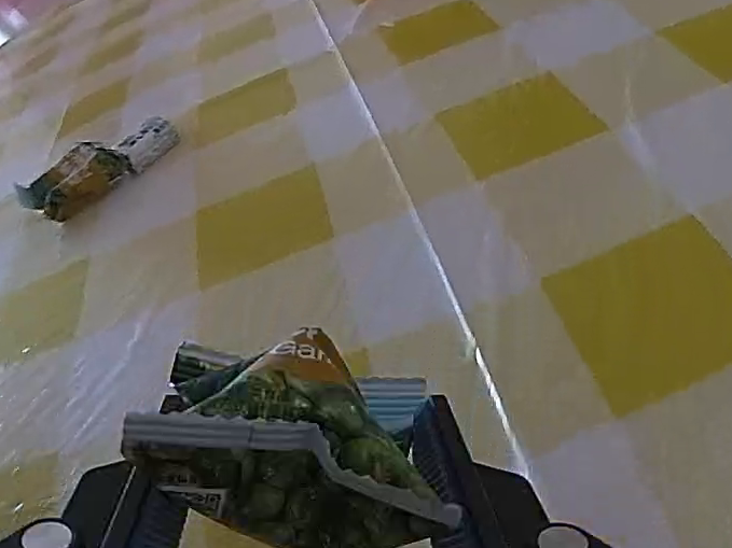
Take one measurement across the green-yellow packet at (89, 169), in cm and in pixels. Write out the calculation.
Physical size ≈ 8.8 cm
Opposite edges: (29, 209), (167, 120)
Size in the image = √((167 - 29)² + (209 - 120)²) = 164 px
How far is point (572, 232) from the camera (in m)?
0.197
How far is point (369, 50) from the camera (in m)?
0.342
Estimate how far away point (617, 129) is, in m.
0.222
